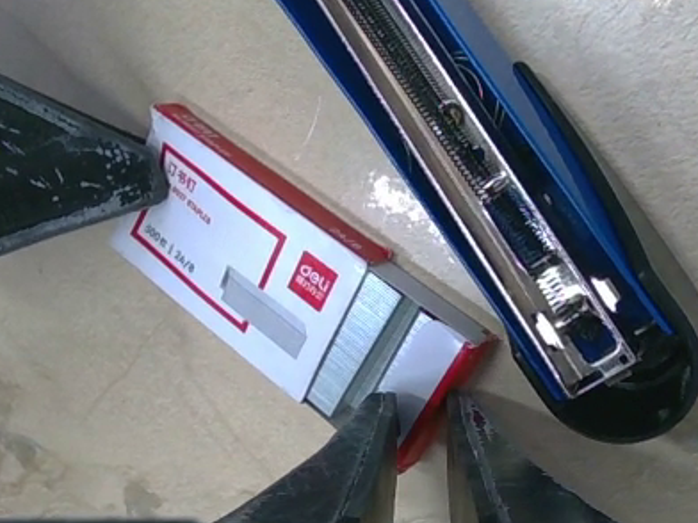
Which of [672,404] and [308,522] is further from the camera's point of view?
[672,404]

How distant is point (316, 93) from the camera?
0.16m

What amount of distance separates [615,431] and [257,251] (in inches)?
3.50

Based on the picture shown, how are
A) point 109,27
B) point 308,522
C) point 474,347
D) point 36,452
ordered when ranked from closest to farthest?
point 308,522 → point 474,347 → point 109,27 → point 36,452

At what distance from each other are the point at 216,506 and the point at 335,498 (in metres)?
0.12

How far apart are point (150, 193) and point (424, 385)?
0.08 m

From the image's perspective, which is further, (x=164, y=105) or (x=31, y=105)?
(x=164, y=105)

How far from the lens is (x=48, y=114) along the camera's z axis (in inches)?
6.11

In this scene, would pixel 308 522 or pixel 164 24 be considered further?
pixel 164 24

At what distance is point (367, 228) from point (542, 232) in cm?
5.5

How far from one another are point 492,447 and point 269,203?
0.08 meters

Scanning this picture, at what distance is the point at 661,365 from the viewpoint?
0.10 meters

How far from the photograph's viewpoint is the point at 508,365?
0.14m

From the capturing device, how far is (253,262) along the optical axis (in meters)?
0.16

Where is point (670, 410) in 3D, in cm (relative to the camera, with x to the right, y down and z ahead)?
(4.9, 2.3, 10.2)

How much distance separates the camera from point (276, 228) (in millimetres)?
159

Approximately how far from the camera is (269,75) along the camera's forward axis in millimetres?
166

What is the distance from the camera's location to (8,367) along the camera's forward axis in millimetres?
239

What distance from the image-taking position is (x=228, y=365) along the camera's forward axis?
186mm

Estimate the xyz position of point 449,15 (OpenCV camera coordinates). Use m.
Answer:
(0.016, -0.039, 0.114)

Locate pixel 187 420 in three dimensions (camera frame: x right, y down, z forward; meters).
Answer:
(-0.044, 0.044, 0.197)

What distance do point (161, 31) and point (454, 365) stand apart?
0.11 metres

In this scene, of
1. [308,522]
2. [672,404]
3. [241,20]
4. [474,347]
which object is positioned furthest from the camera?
[241,20]
